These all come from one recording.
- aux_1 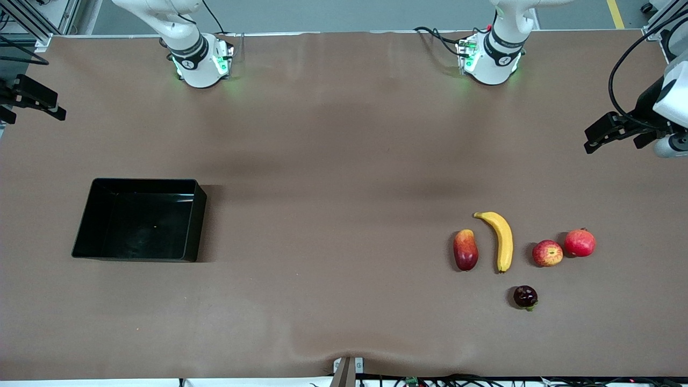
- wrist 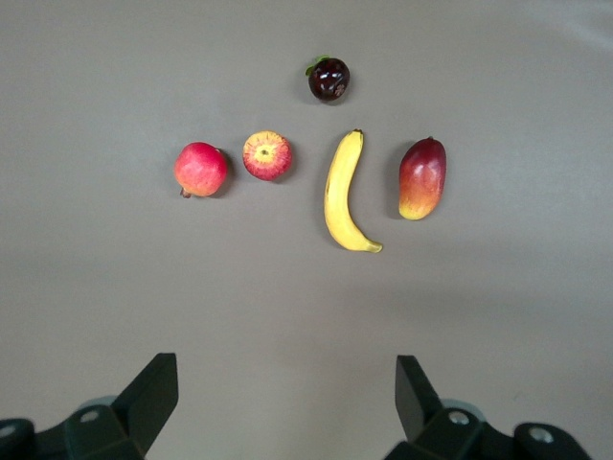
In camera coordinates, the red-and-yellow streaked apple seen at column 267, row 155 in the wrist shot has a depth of 530 mm.
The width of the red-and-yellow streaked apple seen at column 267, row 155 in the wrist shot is 70 mm.
